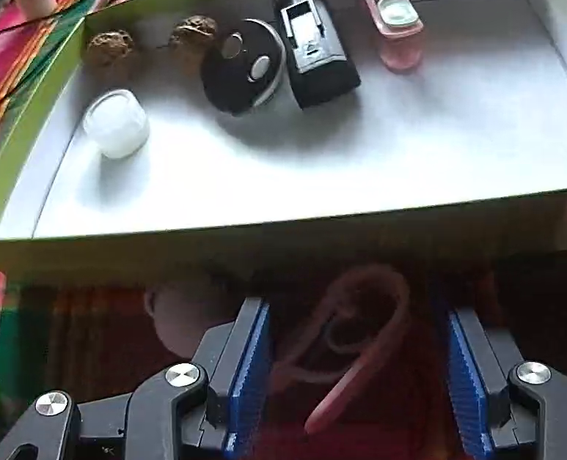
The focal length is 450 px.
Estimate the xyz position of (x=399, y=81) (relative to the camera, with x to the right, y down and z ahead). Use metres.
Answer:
(0.046, -0.060, 0.171)

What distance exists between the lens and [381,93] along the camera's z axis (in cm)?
17.0

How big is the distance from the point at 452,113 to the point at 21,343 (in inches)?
7.67

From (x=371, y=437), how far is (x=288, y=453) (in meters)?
0.023

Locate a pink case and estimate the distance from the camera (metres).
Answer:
(397,36), 0.159 metres

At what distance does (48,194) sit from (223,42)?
109 millimetres

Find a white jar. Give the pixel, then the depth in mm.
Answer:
[116, 124], 180 mm

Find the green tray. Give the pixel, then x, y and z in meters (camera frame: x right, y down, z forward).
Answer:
(283, 247), at (0.000, 0.005, 0.119)

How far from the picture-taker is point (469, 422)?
75 millimetres

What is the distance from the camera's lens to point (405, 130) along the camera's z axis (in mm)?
158

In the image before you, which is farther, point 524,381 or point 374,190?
point 374,190

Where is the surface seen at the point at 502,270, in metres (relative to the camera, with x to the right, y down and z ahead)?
(0.064, 0.013, 0.123)

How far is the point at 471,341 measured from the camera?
0.283ft

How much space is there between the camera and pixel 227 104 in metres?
0.179

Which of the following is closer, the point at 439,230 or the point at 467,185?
the point at 439,230

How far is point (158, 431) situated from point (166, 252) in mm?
65

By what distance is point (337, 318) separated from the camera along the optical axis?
121 millimetres

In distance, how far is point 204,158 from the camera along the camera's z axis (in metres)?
0.178

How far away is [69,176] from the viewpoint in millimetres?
196

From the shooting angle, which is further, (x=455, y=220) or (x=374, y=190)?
(x=374, y=190)
